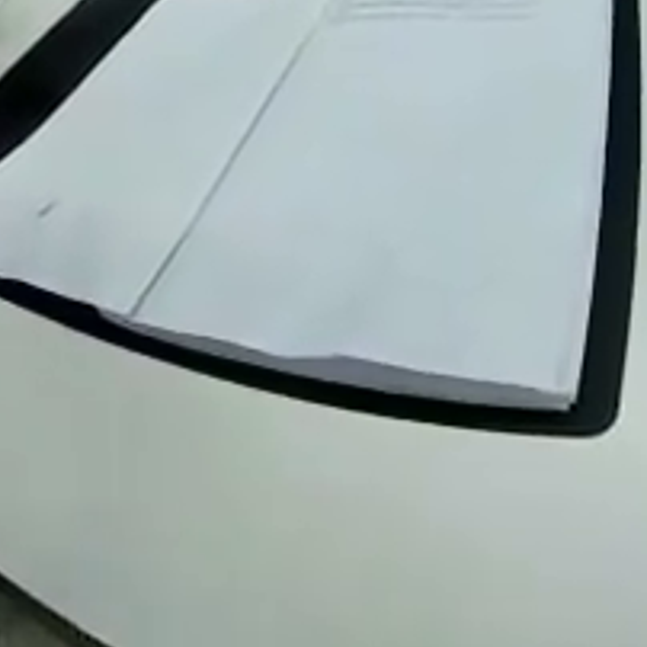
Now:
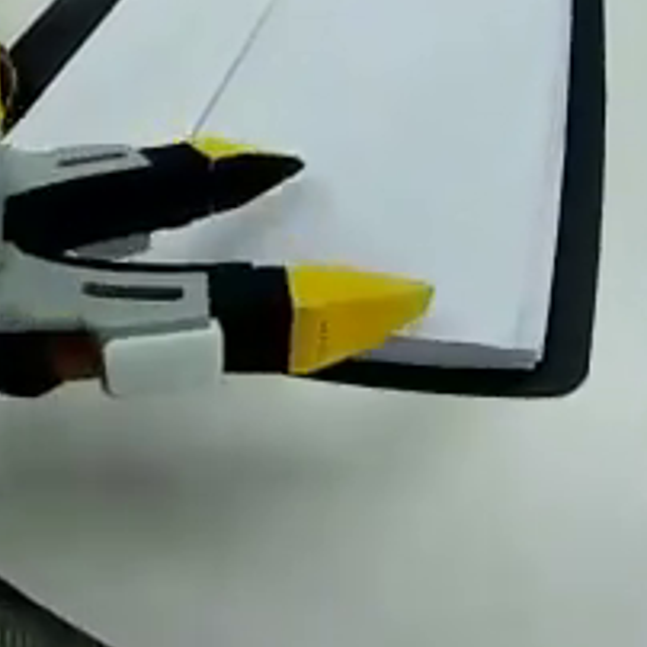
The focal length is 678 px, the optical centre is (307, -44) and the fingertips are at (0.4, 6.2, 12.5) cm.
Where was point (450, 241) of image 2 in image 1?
[489, 286]
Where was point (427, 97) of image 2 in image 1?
[468, 142]
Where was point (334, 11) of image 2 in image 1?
[375, 45]
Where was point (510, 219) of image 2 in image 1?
[548, 269]
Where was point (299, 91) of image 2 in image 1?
[340, 122]
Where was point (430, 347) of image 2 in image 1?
[467, 385]
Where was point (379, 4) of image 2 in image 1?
[420, 43]
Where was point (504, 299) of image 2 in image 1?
[542, 345]
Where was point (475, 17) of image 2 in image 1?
[515, 66]
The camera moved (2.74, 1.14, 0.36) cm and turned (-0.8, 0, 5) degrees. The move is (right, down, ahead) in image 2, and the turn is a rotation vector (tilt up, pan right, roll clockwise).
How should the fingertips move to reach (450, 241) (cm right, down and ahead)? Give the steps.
In image 1: (489, 286)
Lens distortion: too large to triangulate
Depth: about 22.2 cm
Right of the camera: about 5.0 cm
Down from the camera: about 10.1 cm
Offset = (right, down, depth) - fingertips = (5.0, 10.1, 22.2) - (0.4, 6.2, 12.5) = (4.6, 3.9, 9.7) cm
Would the fingertips close on that exact spot? no
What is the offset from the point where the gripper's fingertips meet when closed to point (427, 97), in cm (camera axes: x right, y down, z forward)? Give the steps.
In image 1: (468, 142)
Lens distortion: too large to triangulate
Depth: about 29.6 cm
Right of the camera: about 5.4 cm
Down from the camera: about 6.3 cm
Offset = (right, down, depth) - fingertips = (5.4, 6.3, 29.6) - (0.4, 6.2, 12.5) = (5.0, 0.1, 17.1) cm
Would the fingertips close on that exact spot? no
